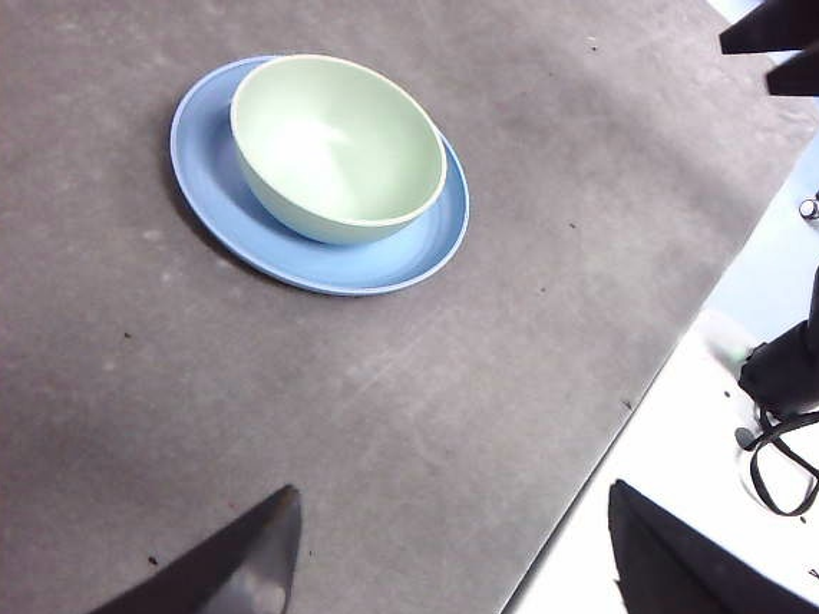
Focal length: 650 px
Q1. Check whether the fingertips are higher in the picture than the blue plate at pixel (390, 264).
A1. no

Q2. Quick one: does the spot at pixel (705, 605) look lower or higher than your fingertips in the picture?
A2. lower

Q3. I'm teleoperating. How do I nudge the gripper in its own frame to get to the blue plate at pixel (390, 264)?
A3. 4.6 cm left; 3.4 cm down; 33.4 cm forward

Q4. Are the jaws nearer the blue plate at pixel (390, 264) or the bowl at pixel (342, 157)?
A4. the blue plate

